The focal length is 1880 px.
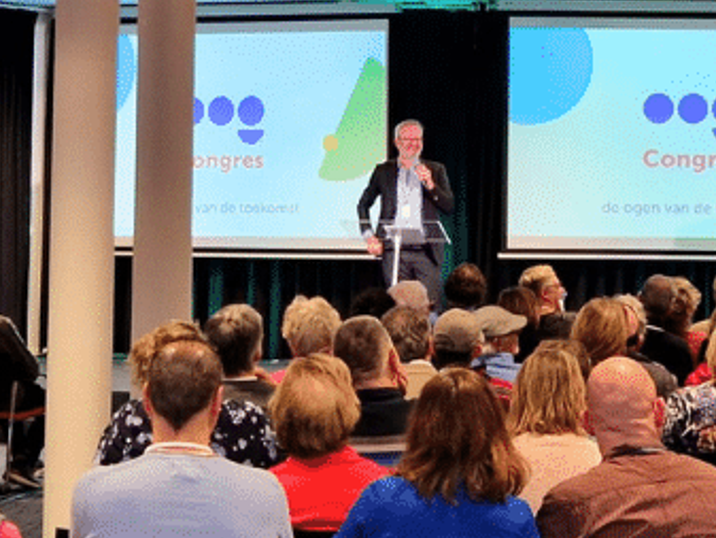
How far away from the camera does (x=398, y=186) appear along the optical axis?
14.3 meters

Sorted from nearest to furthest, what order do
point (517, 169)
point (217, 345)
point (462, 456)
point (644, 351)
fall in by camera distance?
point (462, 456), point (217, 345), point (644, 351), point (517, 169)

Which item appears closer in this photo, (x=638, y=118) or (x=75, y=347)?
(x=75, y=347)

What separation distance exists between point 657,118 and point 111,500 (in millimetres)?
12729

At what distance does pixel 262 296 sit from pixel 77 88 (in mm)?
8639

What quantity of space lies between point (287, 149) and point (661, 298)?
344 inches

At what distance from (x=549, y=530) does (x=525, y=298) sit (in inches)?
183

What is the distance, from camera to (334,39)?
17.4 metres

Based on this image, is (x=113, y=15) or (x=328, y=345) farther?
(x=113, y=15)

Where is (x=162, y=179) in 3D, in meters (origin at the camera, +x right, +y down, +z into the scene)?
(-1.13, -0.52, 10.99)

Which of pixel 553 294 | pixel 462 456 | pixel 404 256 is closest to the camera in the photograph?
pixel 462 456

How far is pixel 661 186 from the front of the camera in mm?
16553

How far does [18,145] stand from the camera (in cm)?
1847

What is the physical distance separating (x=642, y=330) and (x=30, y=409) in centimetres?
411

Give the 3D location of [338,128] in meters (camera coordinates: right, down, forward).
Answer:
(-0.18, -1.30, 17.38)

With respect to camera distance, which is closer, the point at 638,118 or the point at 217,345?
the point at 217,345

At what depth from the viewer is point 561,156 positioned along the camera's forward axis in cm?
1680

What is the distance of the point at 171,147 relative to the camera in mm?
11007

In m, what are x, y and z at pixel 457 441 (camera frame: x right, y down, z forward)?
(0.23, 0.39, 4.33)

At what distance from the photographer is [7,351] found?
1079cm

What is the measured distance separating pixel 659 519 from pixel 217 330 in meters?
2.80

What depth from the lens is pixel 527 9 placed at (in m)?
16.9

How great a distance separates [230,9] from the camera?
17907 millimetres
